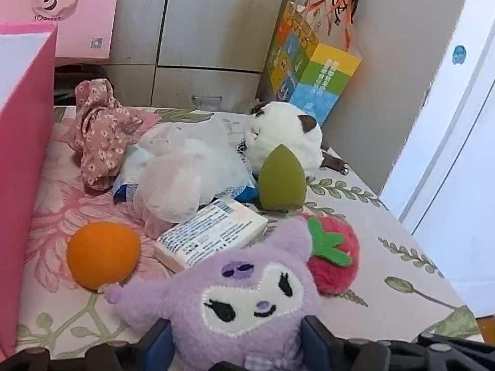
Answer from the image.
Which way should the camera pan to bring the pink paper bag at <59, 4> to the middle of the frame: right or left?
left
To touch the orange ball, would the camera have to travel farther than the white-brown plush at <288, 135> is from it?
no
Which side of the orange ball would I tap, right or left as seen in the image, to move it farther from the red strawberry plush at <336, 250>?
right
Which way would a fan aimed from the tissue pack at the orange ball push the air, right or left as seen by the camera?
left
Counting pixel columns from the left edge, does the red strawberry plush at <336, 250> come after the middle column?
yes
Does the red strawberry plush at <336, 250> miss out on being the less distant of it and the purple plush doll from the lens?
yes
